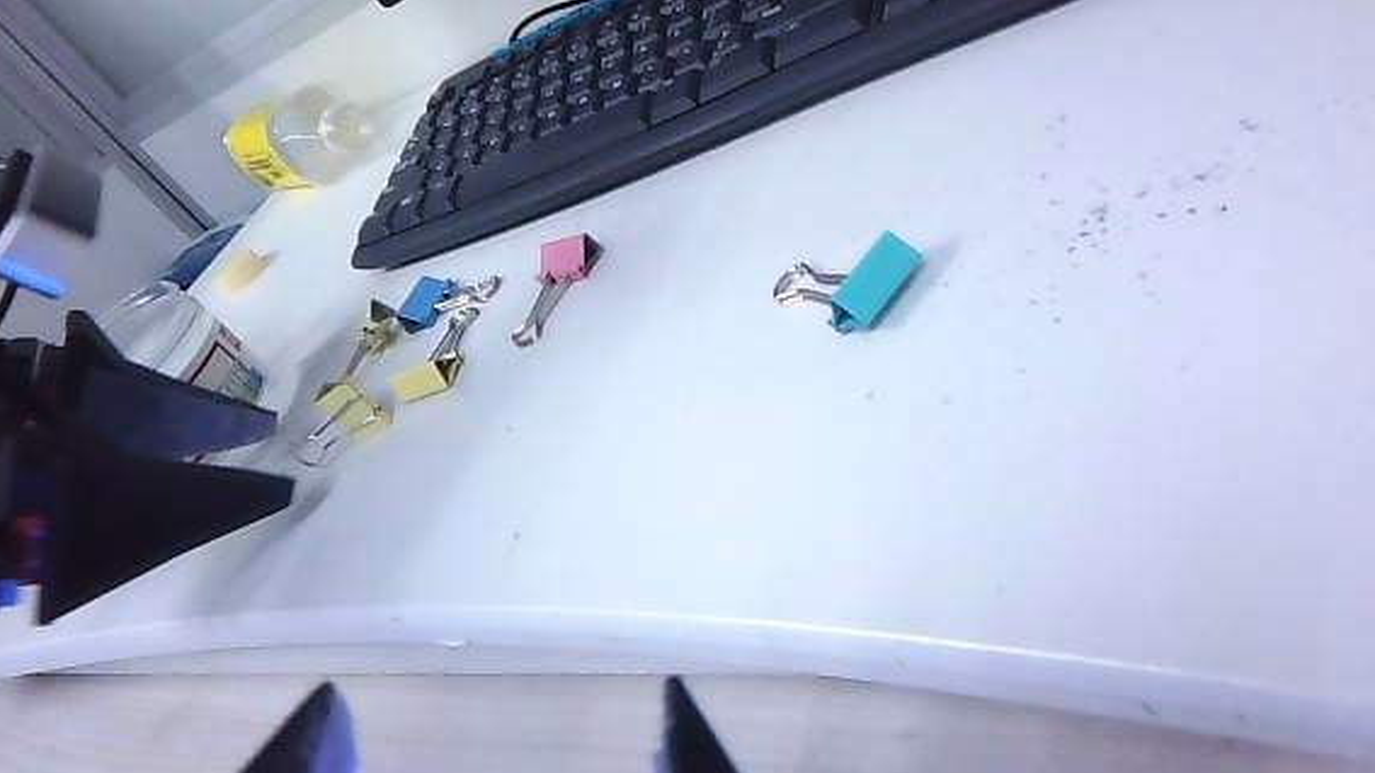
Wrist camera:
Drawing a vertical line through the blue clip at (859, 299), how many of the bottle at (294, 141) and the blue clip at (859, 299) lie strictly to its left in the picture: none or one?
One
If a flash went off at the camera, which object would its light reach last, the bottle at (294, 141) or the blue clip at (859, 299)?
The bottle
Looking through the camera, which side of the blue clip at (859, 299) does the bottle at (294, 141) not sit on, right or left?
Right
Which would a tape measure from the camera show a smaller reading for, the blue clip at (859, 299) or the bottle at (294, 141)?
The blue clip
